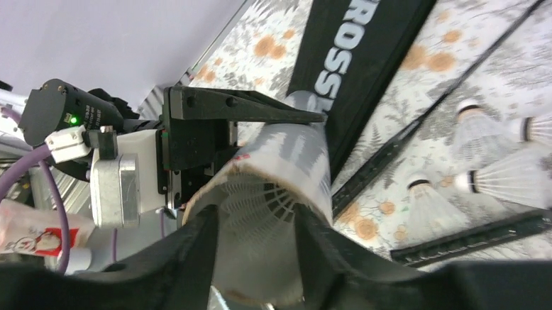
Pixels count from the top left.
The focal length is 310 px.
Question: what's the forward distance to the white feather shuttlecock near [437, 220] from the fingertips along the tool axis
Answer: 4.4 inches

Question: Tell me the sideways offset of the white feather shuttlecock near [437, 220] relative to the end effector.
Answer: right 8.6 inches

